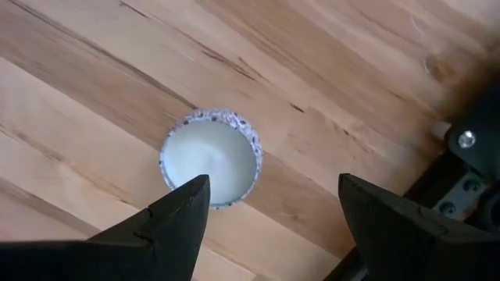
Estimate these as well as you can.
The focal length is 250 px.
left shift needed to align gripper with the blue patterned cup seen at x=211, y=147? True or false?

True.

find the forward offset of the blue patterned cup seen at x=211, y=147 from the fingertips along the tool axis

Around 1.6 inches forward.

